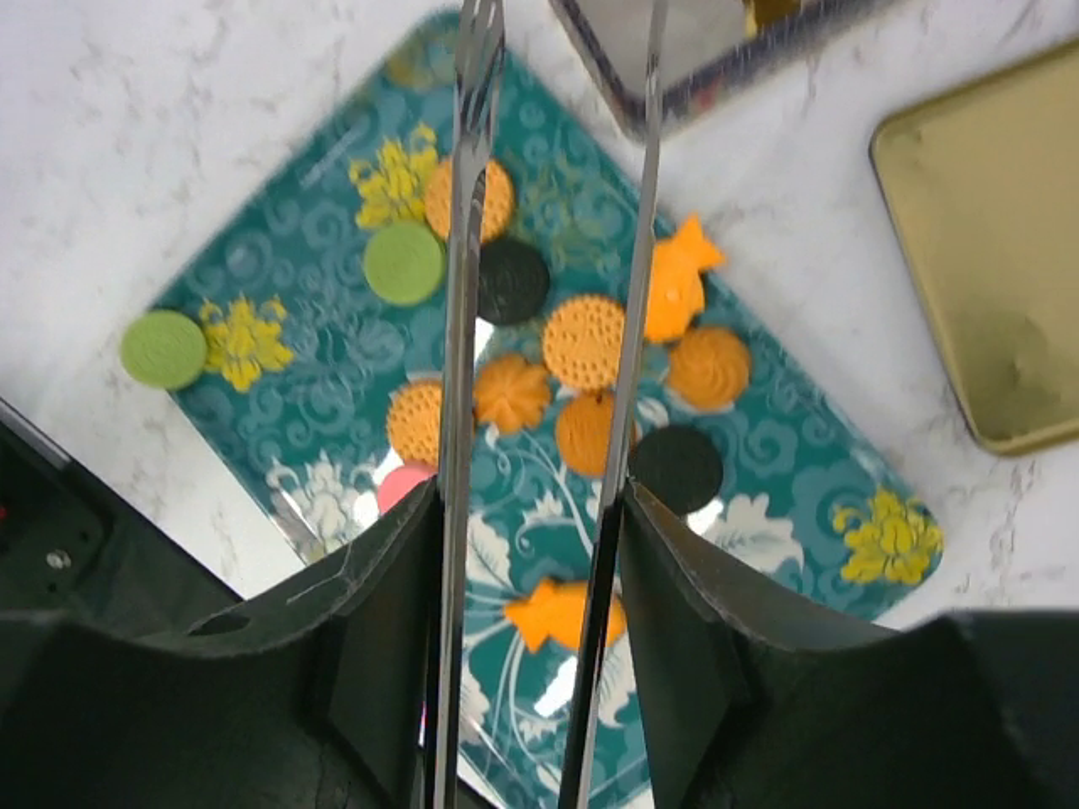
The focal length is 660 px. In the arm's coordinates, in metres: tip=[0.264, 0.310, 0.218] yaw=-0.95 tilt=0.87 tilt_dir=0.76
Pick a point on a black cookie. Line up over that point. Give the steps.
Black cookie: at (676, 462)
Going straight down, the gripper lands at: (595, 444)
Error right in the image: about 0.041 m
Error up in the image: about -0.008 m
Image right, in the arm's axes = (cos(yaw), sin(yaw)) = (cos(-0.95), sin(-0.95)) = (0.582, -0.813)
Image up, in the arm's axes = (-sin(yaw), cos(yaw)) = (0.813, 0.582)
Move = error right * image right + error up * image up = 0.041 * (0.582, -0.813) + (-0.008) * (0.813, 0.582) = (0.017, -0.038) m
Target = tip + move = (0.264, 0.310) + (0.017, -0.038) = (0.281, 0.272) m
Distance to move = sqrt(0.017^2 + (-0.038)^2) = 0.042 m
Already lined up (within 0.02 m)? 0.042 >= 0.02, so no
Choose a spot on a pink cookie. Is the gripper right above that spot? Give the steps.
Pink cookie: at (395, 479)
Going straight down, the gripper lands at: (595, 444)
Error right in the image: about -0.105 m
Error up in the image: about -0.018 m
Image right, in the arm's axes = (cos(yaw), sin(yaw)) = (cos(-0.95), sin(-0.95)) = (0.582, -0.813)
Image up, in the arm's axes = (-sin(yaw), cos(yaw)) = (0.813, 0.582)
Move = error right * image right + error up * image up = -0.105 * (0.582, -0.813) + (-0.018) * (0.813, 0.582) = (-0.076, 0.075) m
Target = tip + move = (0.264, 0.310) + (-0.076, 0.075) = (0.188, 0.385) m
Distance to move = sqrt((-0.076)^2 + 0.075^2) = 0.107 m
Lined up (within 0.02 m)? 0.107 >= 0.02, so no
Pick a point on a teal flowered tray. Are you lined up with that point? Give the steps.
Teal flowered tray: at (309, 361)
Going straight down, the gripper lands at: (595, 444)
Error right in the image: about -0.161 m
Error up in the image: about 0.046 m
Image right, in the arm's axes = (cos(yaw), sin(yaw)) = (cos(-0.95), sin(-0.95)) = (0.582, -0.813)
Image up, in the arm's axes = (-sin(yaw), cos(yaw)) = (0.813, 0.582)
Move = error right * image right + error up * image up = -0.161 * (0.582, -0.813) + 0.046 * (0.813, 0.582) = (-0.056, 0.158) m
Target = tip + move = (0.264, 0.310) + (-0.056, 0.158) = (0.208, 0.468) m
Distance to move = sqrt((-0.056)^2 + 0.158^2) = 0.168 m
Lined up (within 0.02 m)? 0.168 >= 0.02, so no
